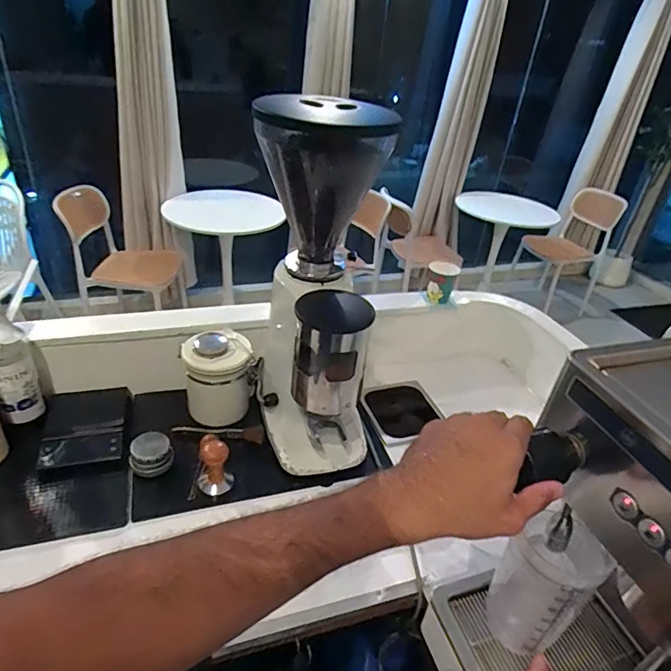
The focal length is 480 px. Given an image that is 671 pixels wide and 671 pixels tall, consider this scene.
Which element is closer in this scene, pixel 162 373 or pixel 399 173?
pixel 162 373

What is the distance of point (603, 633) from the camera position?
21.59 inches

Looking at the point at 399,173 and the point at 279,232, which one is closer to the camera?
the point at 279,232

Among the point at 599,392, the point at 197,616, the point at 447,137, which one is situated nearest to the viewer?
the point at 197,616

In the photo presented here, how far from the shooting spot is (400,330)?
106.3 cm

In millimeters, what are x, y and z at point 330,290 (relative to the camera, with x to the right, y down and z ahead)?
(-8, -72, 770)

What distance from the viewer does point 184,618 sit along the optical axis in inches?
11.29

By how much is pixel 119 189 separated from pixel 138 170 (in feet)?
0.499

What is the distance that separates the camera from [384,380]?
1.107m

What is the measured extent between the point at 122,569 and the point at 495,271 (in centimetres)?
279.7

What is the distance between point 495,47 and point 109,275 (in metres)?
1.976

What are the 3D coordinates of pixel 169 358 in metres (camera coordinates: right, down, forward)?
(-0.309, 0.043, 0.895)

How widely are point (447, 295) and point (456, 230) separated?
1717 mm

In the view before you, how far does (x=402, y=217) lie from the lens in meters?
2.301

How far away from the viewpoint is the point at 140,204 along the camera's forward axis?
230.5 centimetres

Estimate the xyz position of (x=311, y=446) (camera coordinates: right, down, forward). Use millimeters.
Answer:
(-41, 190, 818)

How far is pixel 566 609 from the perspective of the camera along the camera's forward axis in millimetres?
479

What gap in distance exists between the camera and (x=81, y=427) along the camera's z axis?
2.615 ft

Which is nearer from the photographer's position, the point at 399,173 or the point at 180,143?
the point at 180,143

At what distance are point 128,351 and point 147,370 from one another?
52mm

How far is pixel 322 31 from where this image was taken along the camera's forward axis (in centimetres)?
199.7

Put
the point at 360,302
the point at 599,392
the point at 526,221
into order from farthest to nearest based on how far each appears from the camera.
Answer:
the point at 526,221 → the point at 360,302 → the point at 599,392

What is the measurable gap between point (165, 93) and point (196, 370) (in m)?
1.925
